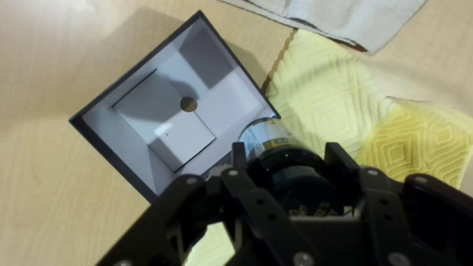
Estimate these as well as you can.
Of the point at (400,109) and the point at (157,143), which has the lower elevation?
The point at (157,143).
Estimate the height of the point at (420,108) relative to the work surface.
0.6 inches.
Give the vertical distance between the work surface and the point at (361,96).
0.7 inches.
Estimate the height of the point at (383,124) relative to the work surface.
0.8 inches.
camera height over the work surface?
14.1 inches.
